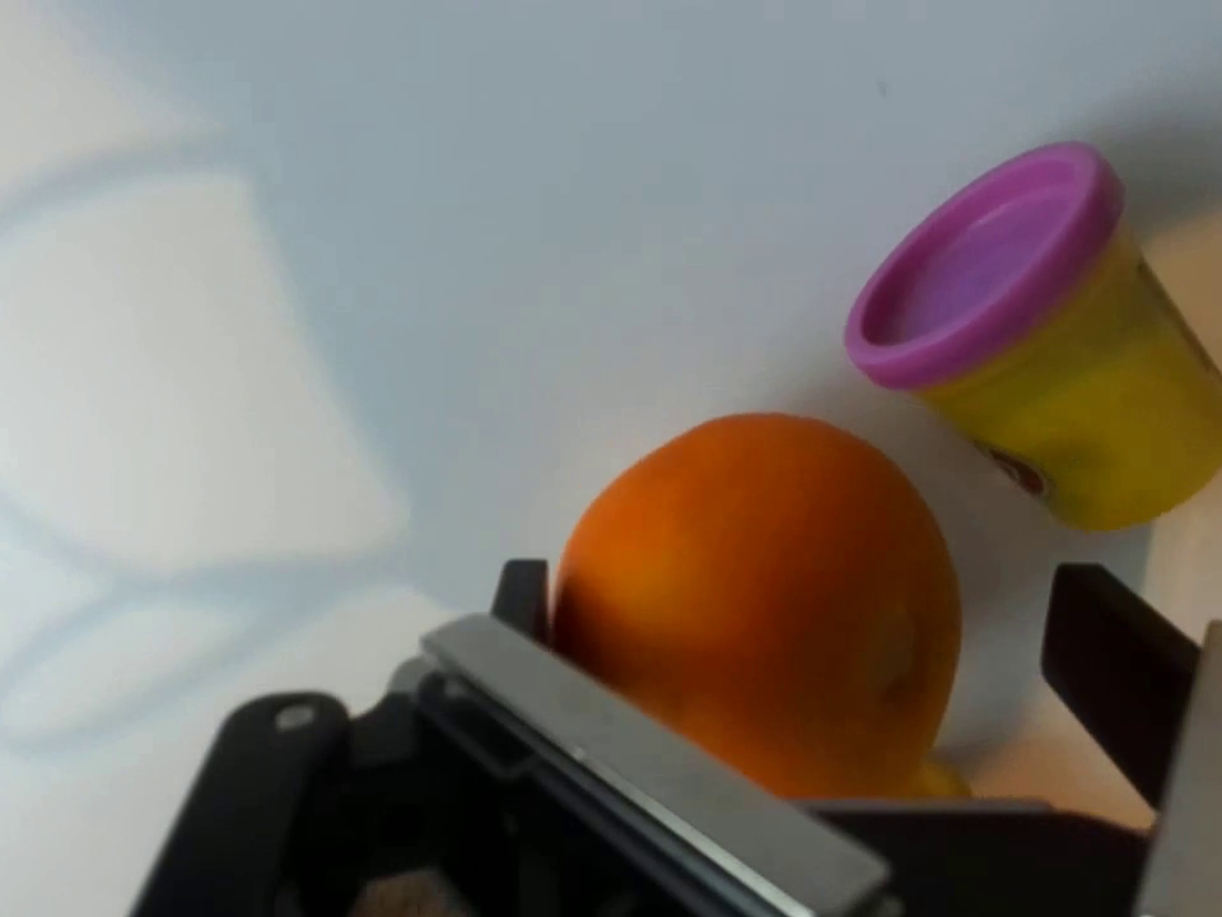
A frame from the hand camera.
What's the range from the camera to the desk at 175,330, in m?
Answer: 0.205 meters.
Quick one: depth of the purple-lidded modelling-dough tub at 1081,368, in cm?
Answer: 14.7 centimeters.
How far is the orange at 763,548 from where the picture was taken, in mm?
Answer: 147 millimeters.
